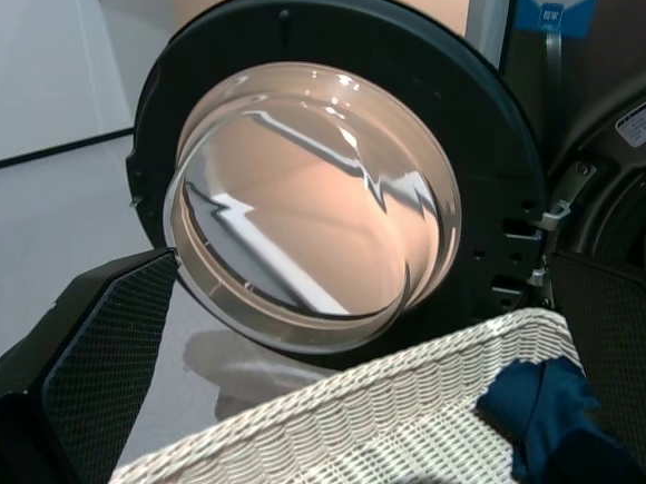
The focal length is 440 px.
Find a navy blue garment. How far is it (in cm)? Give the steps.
Location: (542, 405)
Edge pixels: (512, 463), (591, 415)
Apparent size = sqrt((591 - 512)^2 + (463 - 415)^2) = 92 px
Physical size ≈ 7.2 cm
Distance = focal length * physical size / apparent size = 440 * 7.2 / 92 = 34.4 cm
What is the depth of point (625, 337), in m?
0.08
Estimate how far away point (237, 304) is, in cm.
46.9
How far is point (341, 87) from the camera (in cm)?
35.1
